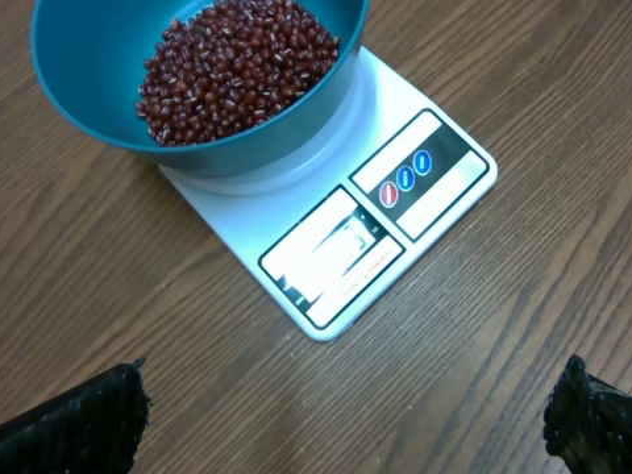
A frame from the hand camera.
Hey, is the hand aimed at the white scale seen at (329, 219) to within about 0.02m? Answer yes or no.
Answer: No
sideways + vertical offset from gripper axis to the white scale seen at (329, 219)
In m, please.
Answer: Left by 0.015m / down by 0.029m
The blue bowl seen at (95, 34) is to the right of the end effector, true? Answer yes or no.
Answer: No
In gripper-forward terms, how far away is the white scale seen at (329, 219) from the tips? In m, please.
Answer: Roughly 0.160m
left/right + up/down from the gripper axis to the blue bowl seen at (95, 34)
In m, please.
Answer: Left by 0.145m / up by 0.070m
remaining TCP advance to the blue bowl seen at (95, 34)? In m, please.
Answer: Roughly 0.191m
